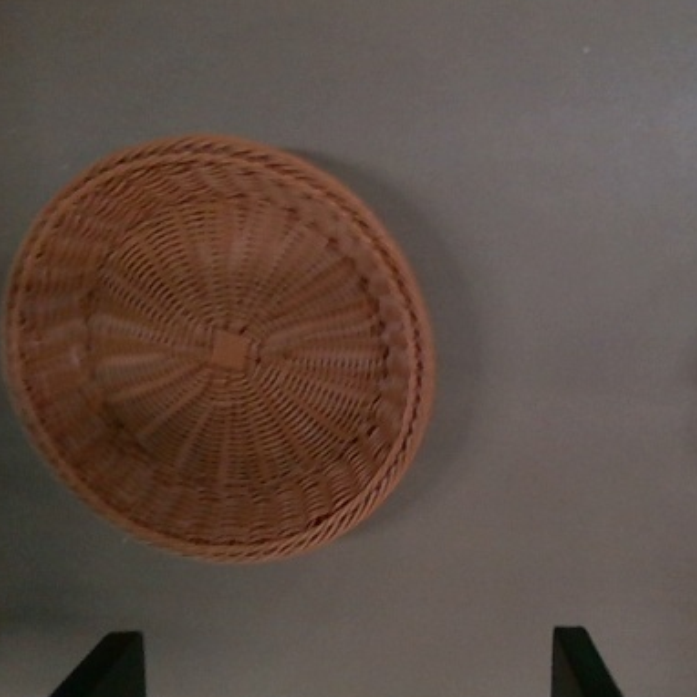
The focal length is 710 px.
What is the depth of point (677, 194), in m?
0.495
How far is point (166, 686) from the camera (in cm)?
59.7
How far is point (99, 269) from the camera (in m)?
0.500
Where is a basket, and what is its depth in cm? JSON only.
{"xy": [219, 340], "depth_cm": 52.1}
